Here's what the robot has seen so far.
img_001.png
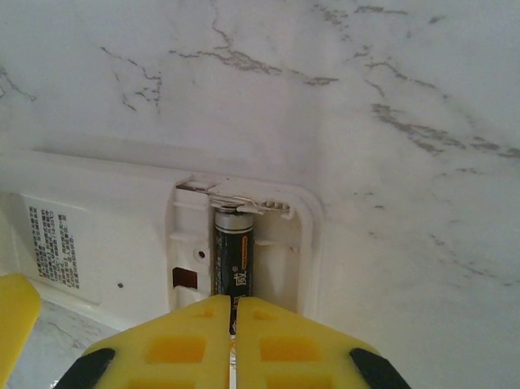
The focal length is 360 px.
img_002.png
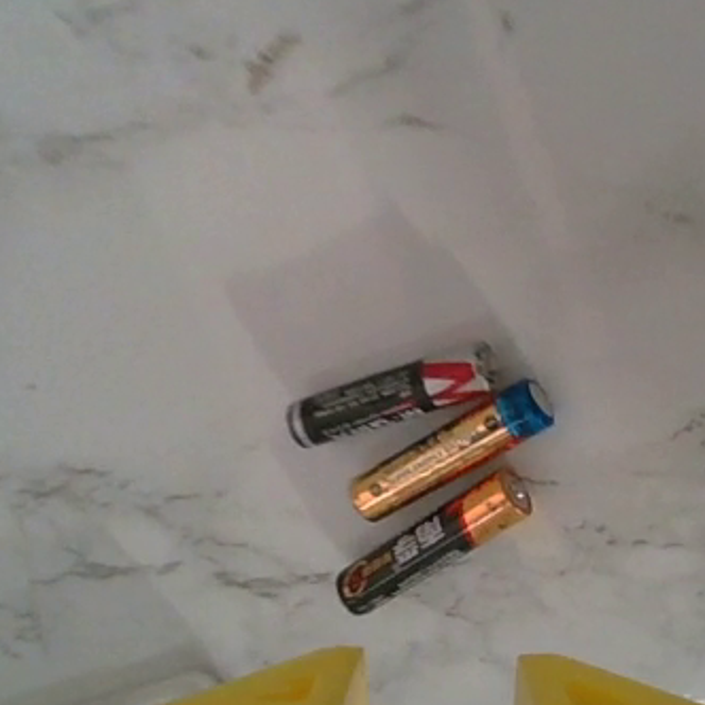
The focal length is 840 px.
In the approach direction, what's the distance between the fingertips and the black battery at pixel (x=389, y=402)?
69 mm

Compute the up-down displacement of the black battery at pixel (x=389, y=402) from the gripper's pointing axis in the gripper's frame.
up 1 mm

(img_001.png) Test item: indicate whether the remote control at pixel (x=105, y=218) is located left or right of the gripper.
left

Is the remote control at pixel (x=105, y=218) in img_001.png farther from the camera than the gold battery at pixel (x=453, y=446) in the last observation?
nope

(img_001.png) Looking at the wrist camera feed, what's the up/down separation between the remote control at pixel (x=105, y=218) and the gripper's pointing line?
up 19 mm

